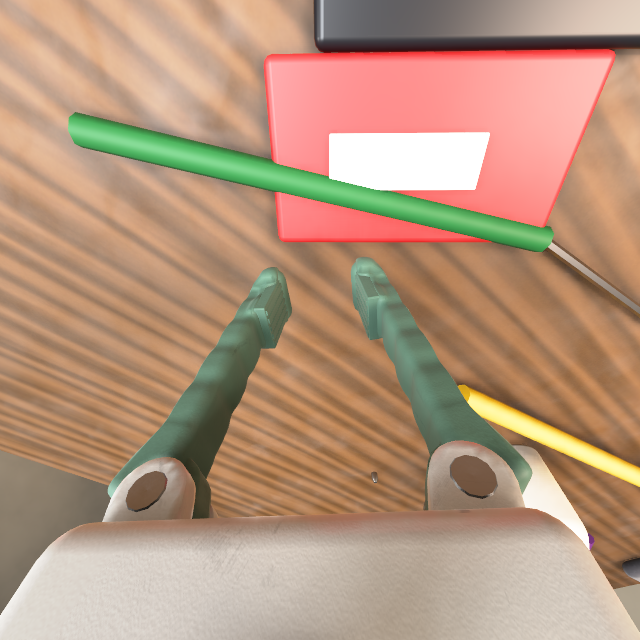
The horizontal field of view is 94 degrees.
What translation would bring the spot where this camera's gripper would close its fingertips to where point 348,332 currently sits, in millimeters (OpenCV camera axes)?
(25, 30, 84)

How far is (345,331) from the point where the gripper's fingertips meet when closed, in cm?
9.1

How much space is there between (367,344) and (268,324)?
0.14 meters

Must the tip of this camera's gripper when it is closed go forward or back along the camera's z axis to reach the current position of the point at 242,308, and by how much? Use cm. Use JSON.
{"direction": "back", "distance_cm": 3.1}

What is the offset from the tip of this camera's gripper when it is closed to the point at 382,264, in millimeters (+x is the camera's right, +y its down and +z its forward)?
(47, -23, 47)

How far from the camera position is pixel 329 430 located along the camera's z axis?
0.34 meters

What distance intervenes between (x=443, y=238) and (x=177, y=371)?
26.5cm

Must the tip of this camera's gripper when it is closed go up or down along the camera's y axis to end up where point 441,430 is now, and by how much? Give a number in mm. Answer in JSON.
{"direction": "down", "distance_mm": 49}

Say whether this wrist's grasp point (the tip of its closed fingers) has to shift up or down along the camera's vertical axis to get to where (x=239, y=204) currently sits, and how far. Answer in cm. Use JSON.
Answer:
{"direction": "up", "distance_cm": 6.0}

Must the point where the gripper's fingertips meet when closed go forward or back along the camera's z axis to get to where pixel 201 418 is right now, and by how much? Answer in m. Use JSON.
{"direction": "back", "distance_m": 0.081}

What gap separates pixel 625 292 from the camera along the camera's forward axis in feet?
0.76

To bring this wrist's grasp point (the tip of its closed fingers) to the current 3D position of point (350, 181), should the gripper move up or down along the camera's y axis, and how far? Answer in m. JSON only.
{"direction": "up", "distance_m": 0.066}

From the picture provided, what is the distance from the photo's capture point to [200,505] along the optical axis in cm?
7.9

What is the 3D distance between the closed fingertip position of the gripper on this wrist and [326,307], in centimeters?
7.1

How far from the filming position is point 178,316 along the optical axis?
0.25m

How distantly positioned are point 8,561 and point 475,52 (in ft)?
5.61

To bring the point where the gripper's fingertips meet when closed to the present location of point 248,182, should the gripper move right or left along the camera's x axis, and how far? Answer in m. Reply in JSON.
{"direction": "left", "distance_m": 0.044}

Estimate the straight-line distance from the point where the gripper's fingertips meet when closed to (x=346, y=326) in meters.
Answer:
0.09

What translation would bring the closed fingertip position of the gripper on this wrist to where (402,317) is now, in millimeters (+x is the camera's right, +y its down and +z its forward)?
(34, 18, -54)

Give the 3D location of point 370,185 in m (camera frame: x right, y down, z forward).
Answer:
(0.031, -0.082, 0.181)
